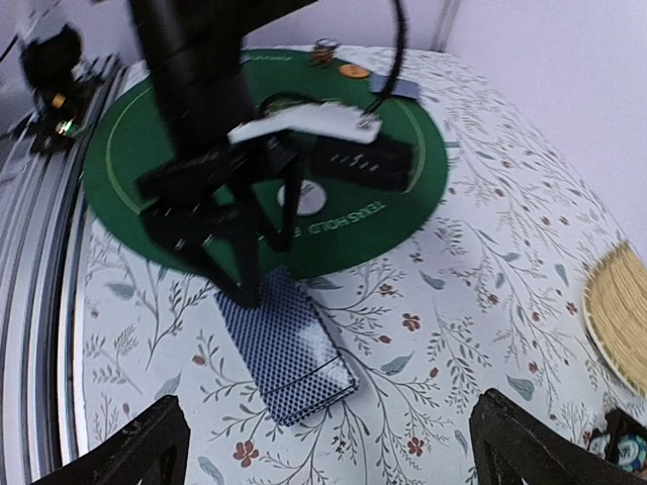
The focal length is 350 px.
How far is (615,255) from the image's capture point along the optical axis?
32.3 centimetres

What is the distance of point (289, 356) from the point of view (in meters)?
0.23

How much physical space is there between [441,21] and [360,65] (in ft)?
1.02

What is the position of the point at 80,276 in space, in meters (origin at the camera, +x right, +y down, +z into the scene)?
(-0.232, 0.034, 0.269)

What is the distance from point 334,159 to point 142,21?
13.2cm

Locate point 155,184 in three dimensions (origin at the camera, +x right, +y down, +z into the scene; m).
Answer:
(-0.089, -0.029, 0.165)

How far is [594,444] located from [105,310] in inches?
17.57

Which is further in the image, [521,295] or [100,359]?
[521,295]

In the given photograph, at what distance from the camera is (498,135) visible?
0.49 meters

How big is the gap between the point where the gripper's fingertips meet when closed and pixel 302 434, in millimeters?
150

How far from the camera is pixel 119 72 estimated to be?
524mm

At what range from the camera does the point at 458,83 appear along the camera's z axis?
0.59 meters

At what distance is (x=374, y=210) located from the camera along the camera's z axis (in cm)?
34.9

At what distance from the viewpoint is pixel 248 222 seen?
16.6 centimetres

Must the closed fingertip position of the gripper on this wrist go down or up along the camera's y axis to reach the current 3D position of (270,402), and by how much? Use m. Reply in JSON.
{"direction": "down", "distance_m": 0.054}

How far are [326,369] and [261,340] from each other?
0.05m

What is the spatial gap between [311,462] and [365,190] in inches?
10.49

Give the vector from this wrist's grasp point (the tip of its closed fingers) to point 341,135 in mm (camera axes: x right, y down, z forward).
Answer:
(7, -103, 69)

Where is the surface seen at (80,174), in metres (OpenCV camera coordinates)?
(-0.307, -0.083, 0.352)

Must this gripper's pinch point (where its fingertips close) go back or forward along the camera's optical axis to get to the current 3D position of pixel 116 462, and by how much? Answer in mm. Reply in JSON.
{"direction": "back", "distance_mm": 36}

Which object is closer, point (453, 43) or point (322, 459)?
point (322, 459)

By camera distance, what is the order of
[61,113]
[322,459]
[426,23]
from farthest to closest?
1. [426,23]
2. [61,113]
3. [322,459]

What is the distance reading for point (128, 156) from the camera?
0.36m

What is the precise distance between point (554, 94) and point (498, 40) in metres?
0.18

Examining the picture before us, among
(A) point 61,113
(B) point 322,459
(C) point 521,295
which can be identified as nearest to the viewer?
(B) point 322,459

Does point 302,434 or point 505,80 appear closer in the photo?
point 302,434

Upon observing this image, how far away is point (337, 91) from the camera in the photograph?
48.9 cm
